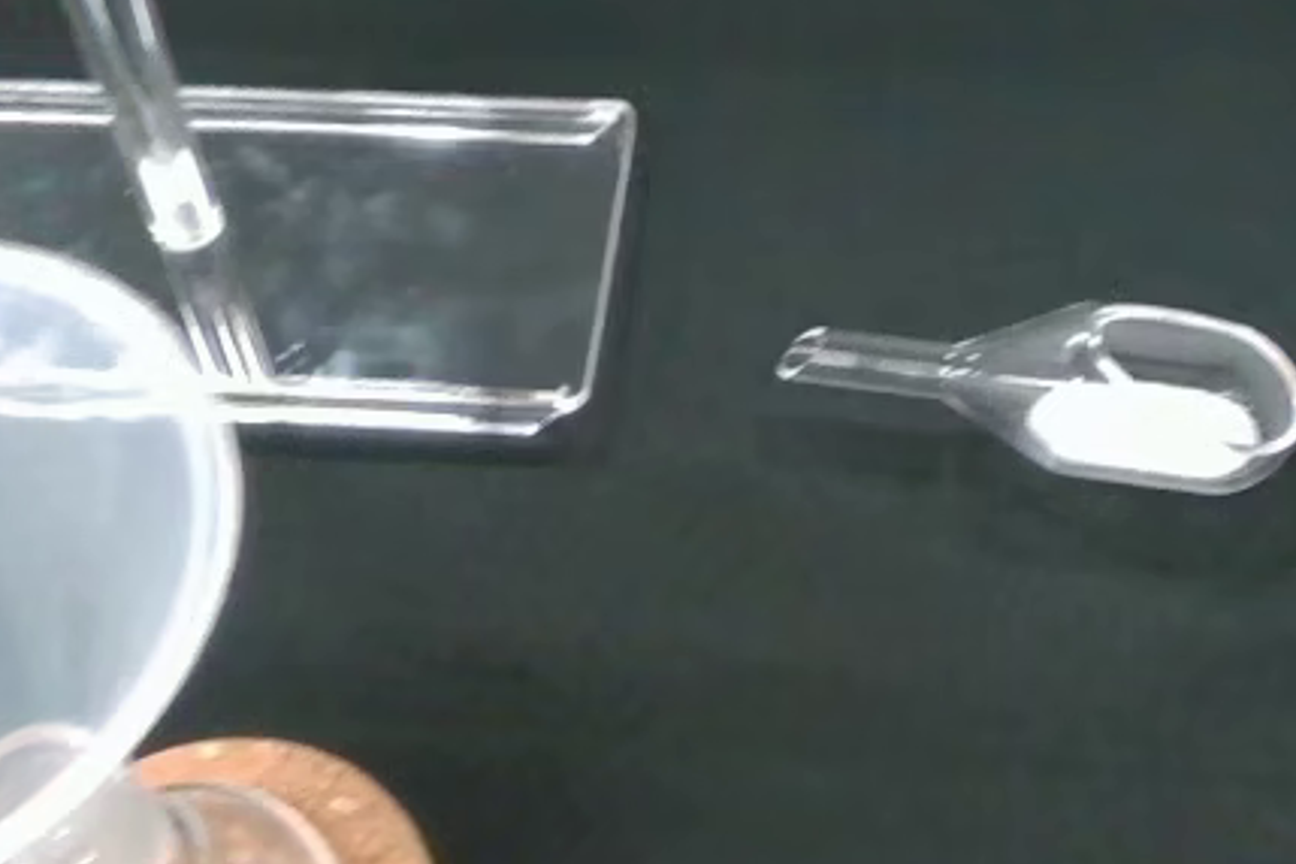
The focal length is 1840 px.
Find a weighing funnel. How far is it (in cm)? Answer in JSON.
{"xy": [1107, 397], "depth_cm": 37.9}
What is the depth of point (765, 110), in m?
0.46
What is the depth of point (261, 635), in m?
0.38
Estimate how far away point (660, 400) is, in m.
0.41
